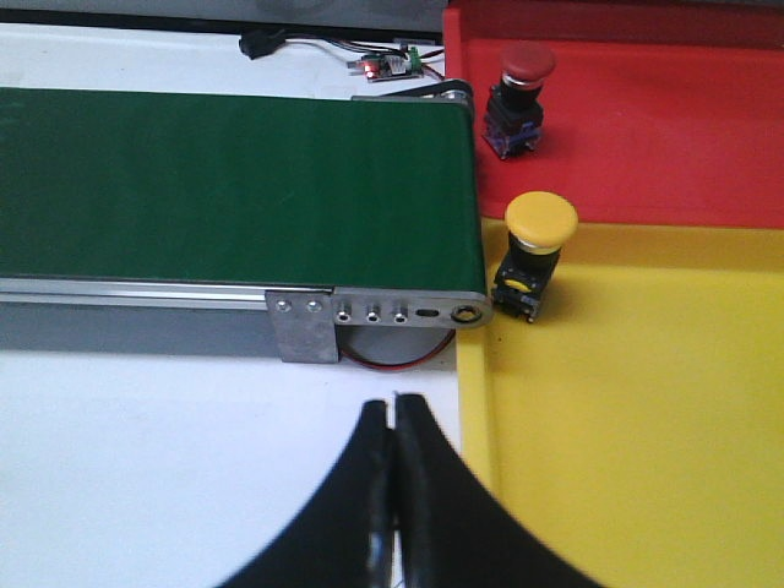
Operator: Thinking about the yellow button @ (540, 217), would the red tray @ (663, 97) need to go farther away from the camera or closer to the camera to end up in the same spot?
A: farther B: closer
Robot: B
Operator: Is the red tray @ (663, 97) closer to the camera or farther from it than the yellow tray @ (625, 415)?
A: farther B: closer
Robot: A
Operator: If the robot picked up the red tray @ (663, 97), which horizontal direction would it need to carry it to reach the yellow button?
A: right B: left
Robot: B
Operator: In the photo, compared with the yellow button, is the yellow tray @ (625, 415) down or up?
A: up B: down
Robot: B
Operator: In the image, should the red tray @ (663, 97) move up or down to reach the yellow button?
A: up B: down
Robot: B
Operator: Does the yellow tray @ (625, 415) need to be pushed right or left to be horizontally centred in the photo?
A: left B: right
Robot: A
